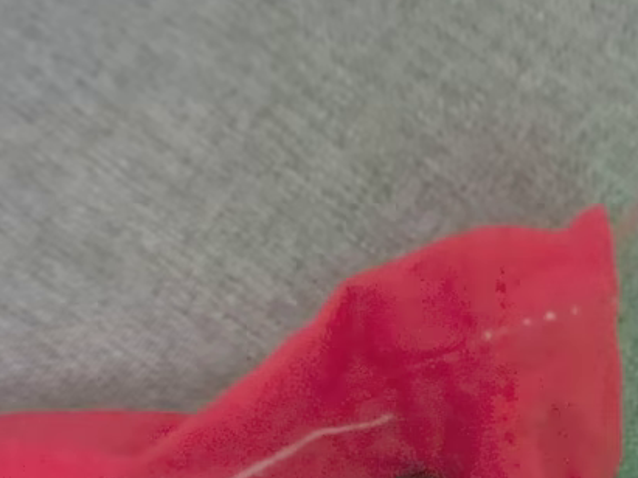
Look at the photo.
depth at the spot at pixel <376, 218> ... 10 cm
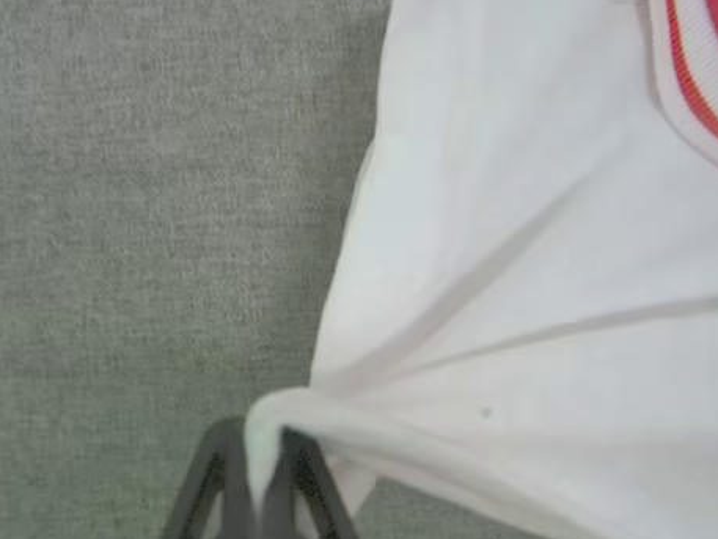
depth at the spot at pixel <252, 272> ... 14 cm
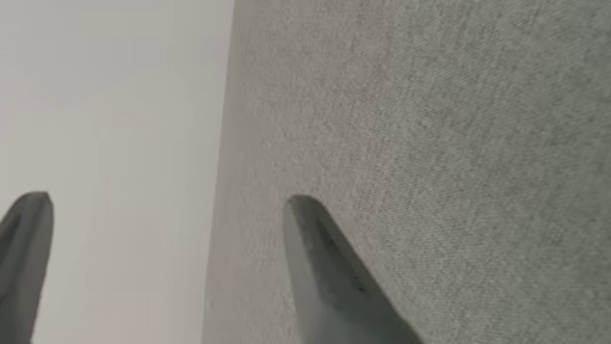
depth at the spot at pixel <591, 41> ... 13 cm
